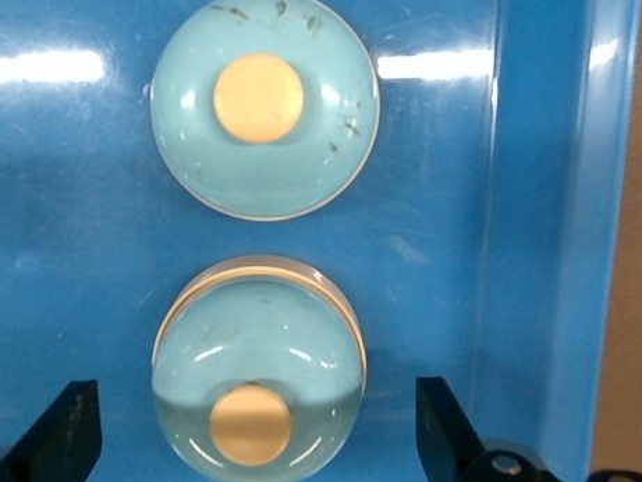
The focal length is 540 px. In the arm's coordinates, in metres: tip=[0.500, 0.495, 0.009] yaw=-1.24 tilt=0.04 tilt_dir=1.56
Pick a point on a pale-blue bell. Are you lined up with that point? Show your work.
Pale-blue bell: at (258, 382)
Spot straight below the gripper: (257, 387)
Offset right in the image: about 0.003 m
Offset up in the image: about 0.016 m
Image right, in the arm's axes = (cos(yaw), sin(yaw)) = (cos(-1.24), sin(-1.24)) = (0.325, -0.946)
Image up, in the arm's axes = (-sin(yaw), cos(yaw)) = (0.946, 0.325)
Move = offset right * image right + offset up * image up = 0.003 * (0.325, -0.946) + 0.016 * (0.946, 0.325) = (0.016, 0.002) m
Target = tip + move = (0.500, 0.495) + (0.016, 0.002) = (0.516, 0.497) m
Distance to move = sqrt(0.016^2 + 0.002^2) = 0.016 m
Lined up (within 0.02 m)? 0.016 < 0.02, so yes
